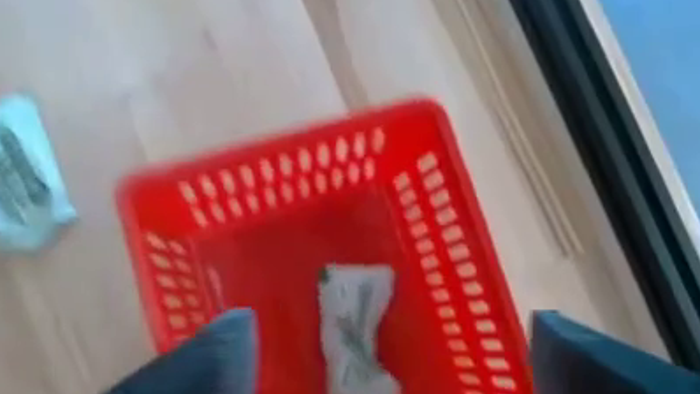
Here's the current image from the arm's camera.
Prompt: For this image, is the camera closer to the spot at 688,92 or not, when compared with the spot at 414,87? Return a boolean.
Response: false

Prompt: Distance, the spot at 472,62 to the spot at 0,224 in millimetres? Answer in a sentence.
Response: They're about 210 millimeters apart.

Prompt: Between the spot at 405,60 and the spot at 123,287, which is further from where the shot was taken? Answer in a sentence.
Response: The spot at 405,60 is more distant.

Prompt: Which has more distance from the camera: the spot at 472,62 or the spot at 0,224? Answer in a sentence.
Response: I'd go with the spot at 472,62.

